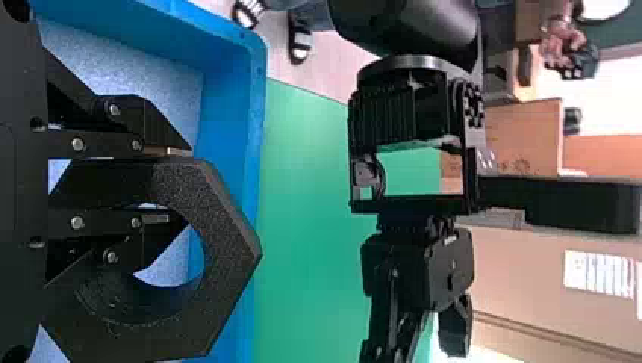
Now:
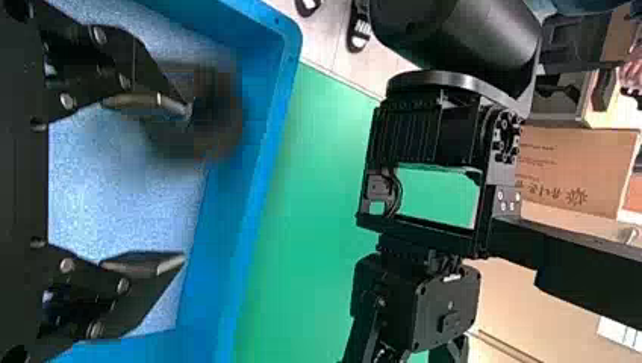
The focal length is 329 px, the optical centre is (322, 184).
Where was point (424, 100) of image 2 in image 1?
[395, 84]
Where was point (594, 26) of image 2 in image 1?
[505, 13]
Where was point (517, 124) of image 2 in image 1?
[479, 92]
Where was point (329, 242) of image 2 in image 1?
[317, 245]
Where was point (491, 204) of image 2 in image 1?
[474, 165]
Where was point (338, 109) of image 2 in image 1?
[303, 115]
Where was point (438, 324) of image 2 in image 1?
[448, 283]
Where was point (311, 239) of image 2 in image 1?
[300, 245]
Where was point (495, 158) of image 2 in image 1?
[469, 123]
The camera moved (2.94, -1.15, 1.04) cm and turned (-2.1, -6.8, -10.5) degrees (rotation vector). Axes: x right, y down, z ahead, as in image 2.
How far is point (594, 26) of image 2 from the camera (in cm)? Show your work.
In image 1: (505, 13)
Lens distortion: small
With the camera's turn undone = (505, 13) rotated by (2.1, 6.8, 10.5) degrees = (598, 26)
Shift in x = 598 - 594 = 4 px, too small to triangulate
Depth by eye ~ 181.1 cm
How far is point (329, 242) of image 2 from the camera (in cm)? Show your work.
In image 1: (317, 245)
Lens distortion: small
With the camera's turn undone = (317, 245) rotated by (2.1, 6.8, 10.5) degrees = (346, 234)
Shift in x = 346 - 329 = 17 px
Pixels from centre = 346 - 322 = 24 px
Depth = (focal length * move right - pixels from centre * move ahead) / shift = (329 * 2.94 - 24 * 1.04) / 17 = (967.26 - 24.96) / 17 = 942.3 / 17 = 55.4 cm
